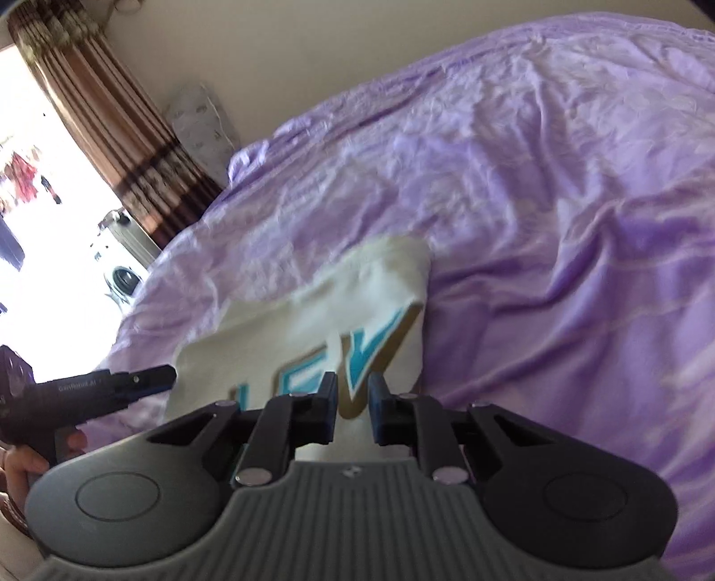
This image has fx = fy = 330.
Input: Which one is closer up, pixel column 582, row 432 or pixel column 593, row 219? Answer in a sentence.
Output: It's pixel column 582, row 432.
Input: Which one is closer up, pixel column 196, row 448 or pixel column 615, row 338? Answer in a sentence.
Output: It's pixel column 196, row 448.
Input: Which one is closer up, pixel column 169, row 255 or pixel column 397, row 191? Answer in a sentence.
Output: It's pixel column 397, row 191.
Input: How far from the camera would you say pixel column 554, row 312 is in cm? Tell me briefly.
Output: Approximately 16.9 centimetres.
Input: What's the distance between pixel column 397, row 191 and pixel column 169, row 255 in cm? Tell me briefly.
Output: 46.1 centimetres
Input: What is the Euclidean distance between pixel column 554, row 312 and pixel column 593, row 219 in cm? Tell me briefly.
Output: Approximately 7.8 centimetres.
